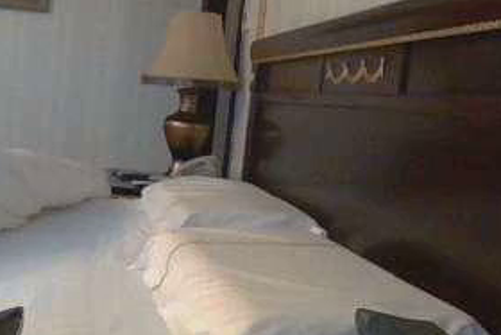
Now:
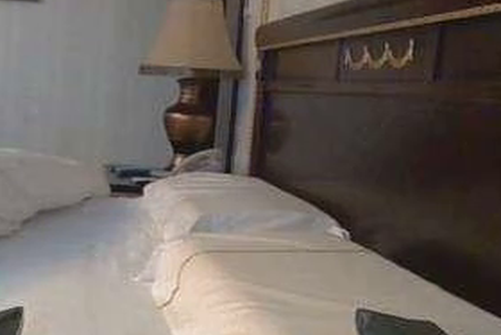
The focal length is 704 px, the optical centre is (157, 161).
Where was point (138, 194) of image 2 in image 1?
[137, 196]
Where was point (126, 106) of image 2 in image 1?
[129, 114]
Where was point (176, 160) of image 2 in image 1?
[174, 165]
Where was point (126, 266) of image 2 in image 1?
[122, 258]
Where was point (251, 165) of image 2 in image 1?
[244, 171]
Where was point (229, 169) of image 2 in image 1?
[224, 174]
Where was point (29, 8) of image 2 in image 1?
[38, 18]
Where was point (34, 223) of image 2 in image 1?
[40, 218]
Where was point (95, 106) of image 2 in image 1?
[99, 114]
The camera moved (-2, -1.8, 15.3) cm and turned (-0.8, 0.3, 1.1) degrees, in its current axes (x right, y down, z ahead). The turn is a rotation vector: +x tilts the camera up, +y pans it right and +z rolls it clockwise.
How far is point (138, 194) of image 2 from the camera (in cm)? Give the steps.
In image 1: (137, 196)
Lens distortion: small
With the camera's turn undone = (137, 196) rotated by (0.8, -0.3, -1.1) degrees = (134, 187)
Shift in y = 187 - 194 = -7 px, too small to triangulate
Estimated depth ≈ 245.2 cm
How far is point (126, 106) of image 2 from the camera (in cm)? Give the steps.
In image 1: (129, 114)
Lens distortion: small
With the camera's turn undone = (129, 114) rotated by (0.8, -0.3, -1.1) degrees = (124, 105)
Shift in x = 124 - 126 = -2 px, too small to triangulate
Estimated depth ≈ 418.1 cm
